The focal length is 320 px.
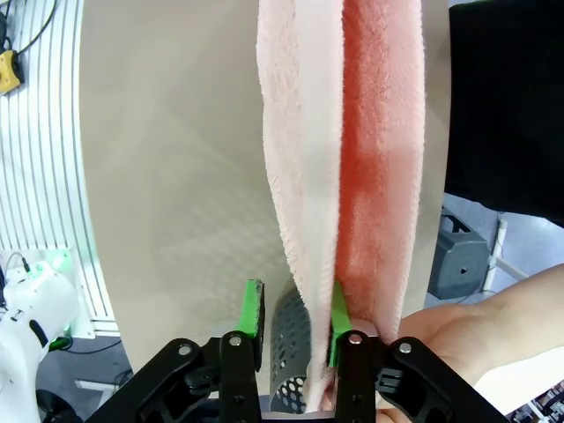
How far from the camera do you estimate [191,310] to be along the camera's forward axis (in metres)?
0.518

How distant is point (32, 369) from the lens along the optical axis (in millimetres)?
396

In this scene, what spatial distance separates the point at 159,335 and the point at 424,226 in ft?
1.704

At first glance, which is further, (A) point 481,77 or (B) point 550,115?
(A) point 481,77

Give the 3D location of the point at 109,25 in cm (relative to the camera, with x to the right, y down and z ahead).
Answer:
(-25.6, -28.3, 35.9)

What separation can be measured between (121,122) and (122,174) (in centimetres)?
7.8

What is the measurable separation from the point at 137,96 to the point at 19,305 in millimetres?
468

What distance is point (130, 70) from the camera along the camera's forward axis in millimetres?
388

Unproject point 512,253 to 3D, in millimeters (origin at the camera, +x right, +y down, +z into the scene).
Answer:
(1592, 255, 1800)

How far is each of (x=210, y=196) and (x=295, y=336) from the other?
0.234m

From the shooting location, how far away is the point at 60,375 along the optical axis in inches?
65.59

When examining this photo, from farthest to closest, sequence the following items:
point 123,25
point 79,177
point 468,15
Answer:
point 79,177, point 468,15, point 123,25

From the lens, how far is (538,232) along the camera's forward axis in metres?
1.792

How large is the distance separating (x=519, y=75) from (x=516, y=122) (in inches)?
2.75

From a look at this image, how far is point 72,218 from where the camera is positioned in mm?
573

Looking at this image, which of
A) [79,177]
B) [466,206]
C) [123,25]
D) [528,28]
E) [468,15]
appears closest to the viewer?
[528,28]

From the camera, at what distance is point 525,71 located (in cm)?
31.1

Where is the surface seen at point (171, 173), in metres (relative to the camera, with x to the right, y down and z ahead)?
(-0.164, -0.064, 0.444)

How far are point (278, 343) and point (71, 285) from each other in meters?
0.503

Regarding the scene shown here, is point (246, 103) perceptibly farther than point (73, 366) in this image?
No

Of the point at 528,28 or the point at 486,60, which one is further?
the point at 486,60

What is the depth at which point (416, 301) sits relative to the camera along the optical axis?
23.10 inches

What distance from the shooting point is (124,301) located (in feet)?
1.627
